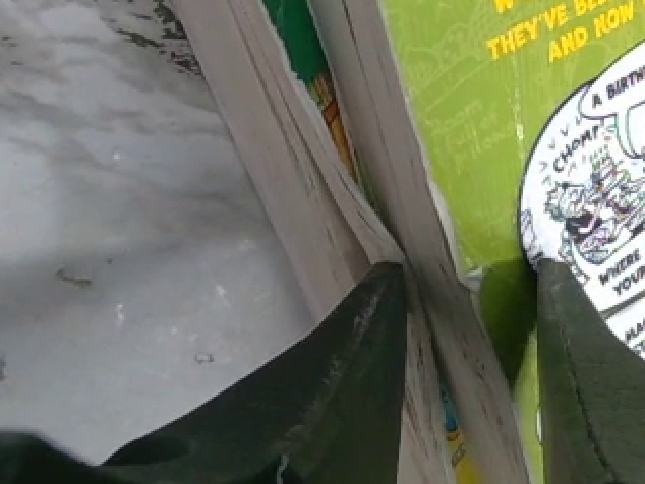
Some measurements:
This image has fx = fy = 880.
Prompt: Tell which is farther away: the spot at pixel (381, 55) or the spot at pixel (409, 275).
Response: spot at pixel (409, 275)

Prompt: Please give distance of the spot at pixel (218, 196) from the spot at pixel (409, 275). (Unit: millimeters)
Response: 46

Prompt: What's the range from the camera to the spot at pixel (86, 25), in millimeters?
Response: 151

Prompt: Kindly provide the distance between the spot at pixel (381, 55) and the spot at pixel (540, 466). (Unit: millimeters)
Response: 74

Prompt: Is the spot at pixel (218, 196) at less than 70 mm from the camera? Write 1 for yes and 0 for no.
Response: 0

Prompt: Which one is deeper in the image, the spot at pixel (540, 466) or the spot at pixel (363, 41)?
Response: spot at pixel (540, 466)

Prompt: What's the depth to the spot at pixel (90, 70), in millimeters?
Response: 154

